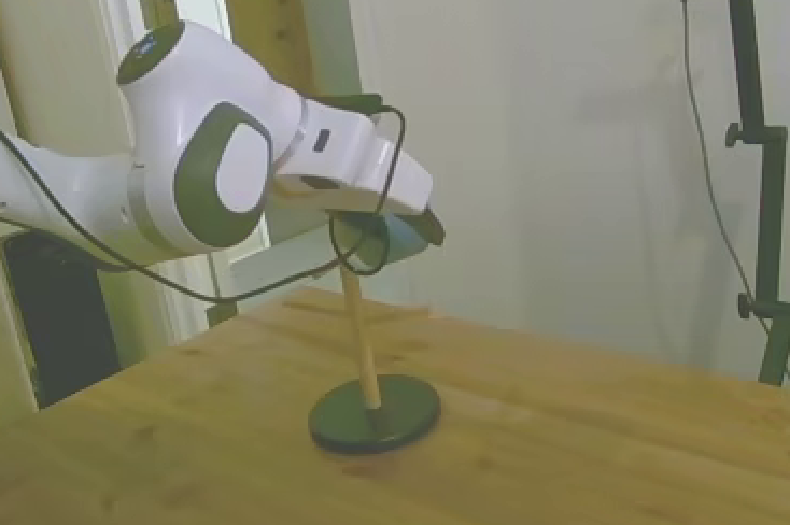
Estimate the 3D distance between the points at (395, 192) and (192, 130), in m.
0.181
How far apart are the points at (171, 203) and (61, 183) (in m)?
0.109
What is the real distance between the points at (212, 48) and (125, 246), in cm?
16.8
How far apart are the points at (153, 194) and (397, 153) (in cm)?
20.9
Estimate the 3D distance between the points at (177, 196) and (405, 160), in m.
0.206
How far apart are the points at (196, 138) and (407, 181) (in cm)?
19.1
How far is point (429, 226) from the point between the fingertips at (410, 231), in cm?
6.0
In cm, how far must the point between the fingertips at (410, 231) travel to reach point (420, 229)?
6.5
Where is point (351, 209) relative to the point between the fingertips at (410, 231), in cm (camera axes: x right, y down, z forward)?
-6.0, -2.3, -1.1
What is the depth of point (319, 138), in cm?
71.2
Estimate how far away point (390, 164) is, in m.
0.720
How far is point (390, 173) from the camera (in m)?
0.719
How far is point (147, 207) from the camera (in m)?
0.619
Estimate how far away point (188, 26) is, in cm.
64.2
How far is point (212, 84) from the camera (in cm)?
64.2
